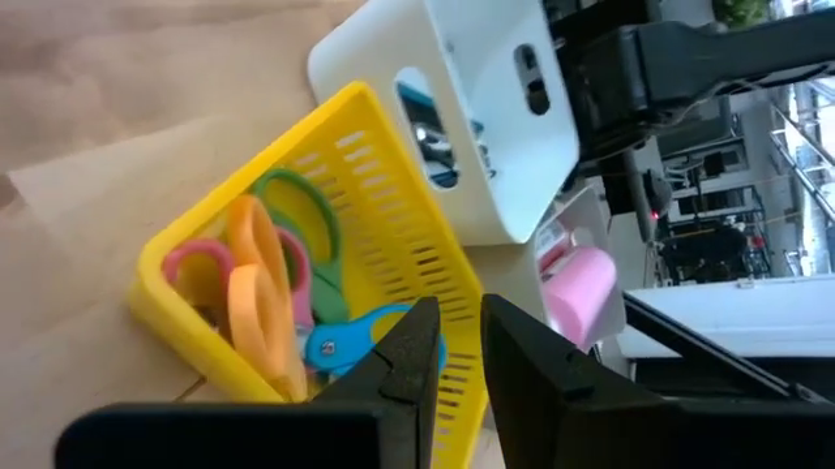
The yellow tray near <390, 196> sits ten centimetres from the gripper's fingertips.
